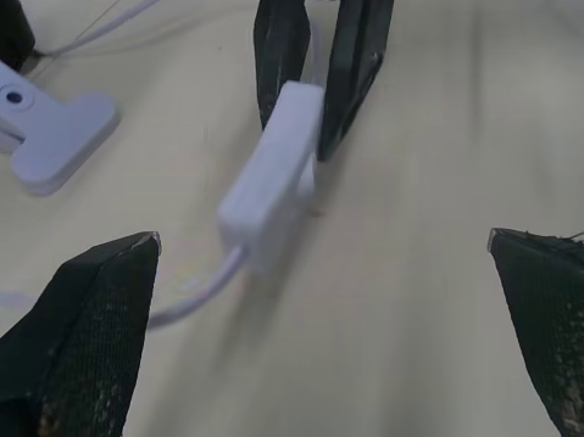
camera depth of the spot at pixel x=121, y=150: 10.9 inches
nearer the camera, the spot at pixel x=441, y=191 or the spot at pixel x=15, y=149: The spot at pixel x=441, y=191
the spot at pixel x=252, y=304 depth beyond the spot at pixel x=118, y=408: 5.1 inches
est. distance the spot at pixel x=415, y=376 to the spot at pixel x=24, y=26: 12.9 inches
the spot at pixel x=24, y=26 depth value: 12.5 inches
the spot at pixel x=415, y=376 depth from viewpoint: 7.2 inches
